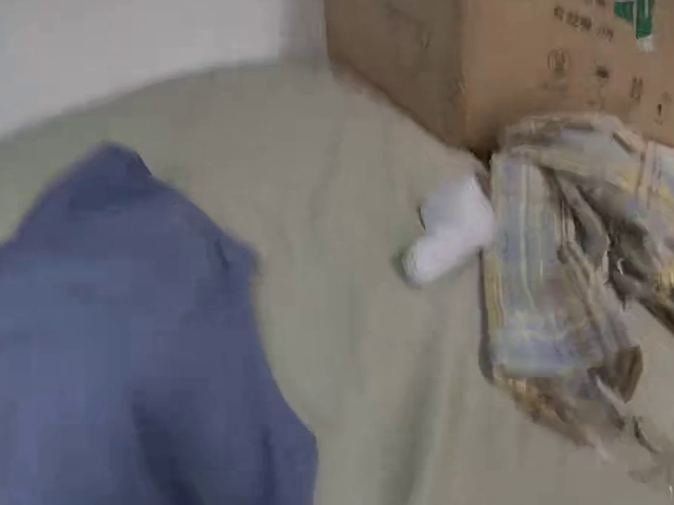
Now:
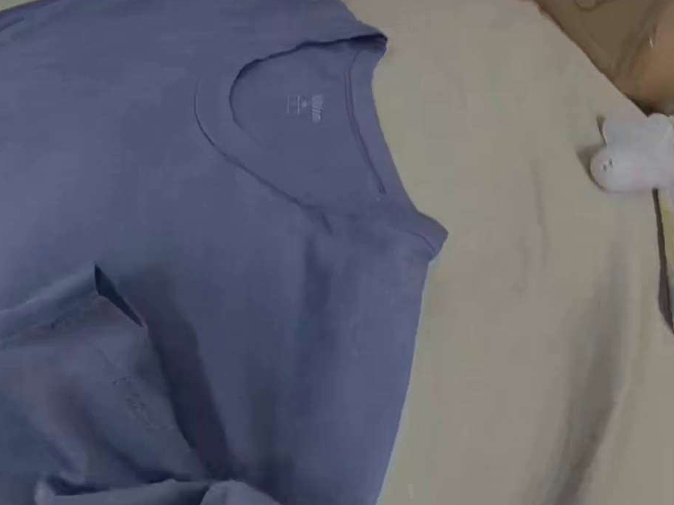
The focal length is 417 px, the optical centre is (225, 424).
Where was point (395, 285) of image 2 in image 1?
[254, 458]
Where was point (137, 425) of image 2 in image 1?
out of view
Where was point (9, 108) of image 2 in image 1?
[0, 374]
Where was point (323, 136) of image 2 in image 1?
[202, 360]
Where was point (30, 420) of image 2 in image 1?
out of view
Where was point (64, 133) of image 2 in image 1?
[43, 394]
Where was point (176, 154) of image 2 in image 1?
[116, 401]
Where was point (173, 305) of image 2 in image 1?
[135, 504]
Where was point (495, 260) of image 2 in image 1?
[328, 408]
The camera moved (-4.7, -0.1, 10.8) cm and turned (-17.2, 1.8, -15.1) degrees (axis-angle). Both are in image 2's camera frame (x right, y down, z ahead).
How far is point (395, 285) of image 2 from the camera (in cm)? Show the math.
In image 1: (254, 458)
Lens distortion: too large to triangulate
Depth ≈ 13.7 cm
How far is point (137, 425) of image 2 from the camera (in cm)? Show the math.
In image 1: out of view, so can't triangulate
Depth ≈ 13.2 cm
